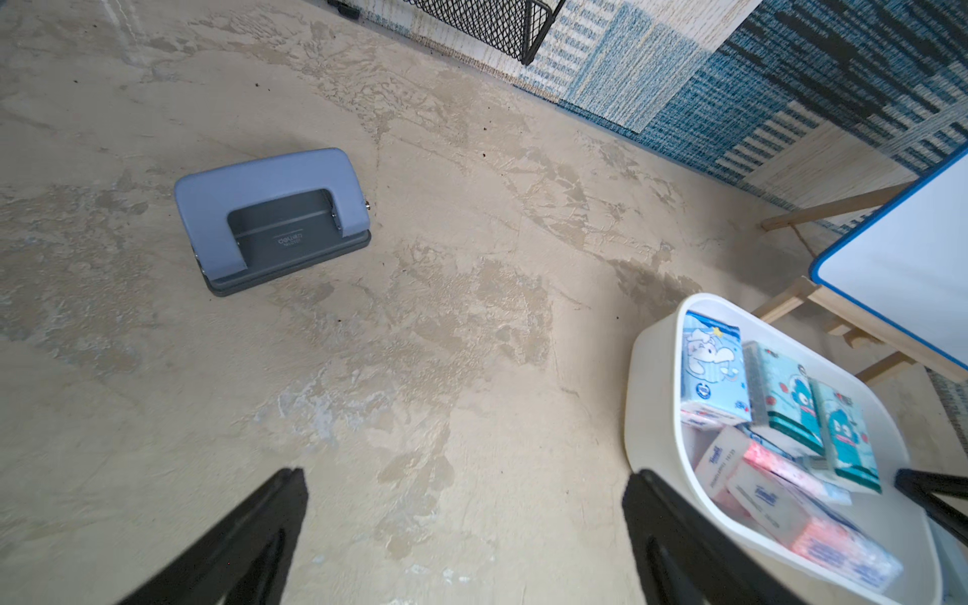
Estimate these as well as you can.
(1) Which way across the photo must the white storage box located at (663,446) be dragged so that it reaches the grey-blue plastic hole punch? Answer right or left.
Solution: Left.
(2) Given the white storage box located at (663,446), is the grey-blue plastic hole punch down or up from it in the picture?
Solution: Up.
(3) After a forward step of 30 centimetres, would the gripper's fingertips sit short of the grey-blue plastic hole punch? Reply YES or NO.
Solution: NO.
